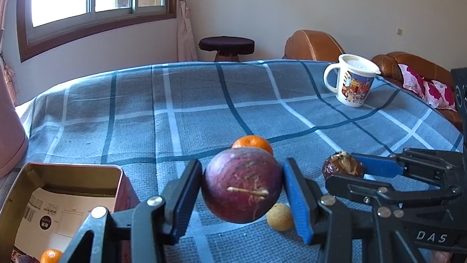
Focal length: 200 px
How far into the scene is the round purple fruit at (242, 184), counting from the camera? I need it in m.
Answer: 0.096 m
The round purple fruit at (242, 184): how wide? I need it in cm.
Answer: 4.6 cm
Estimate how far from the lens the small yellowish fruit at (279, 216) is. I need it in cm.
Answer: 14.8 cm
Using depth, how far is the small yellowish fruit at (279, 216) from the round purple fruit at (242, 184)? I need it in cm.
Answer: 8.0 cm
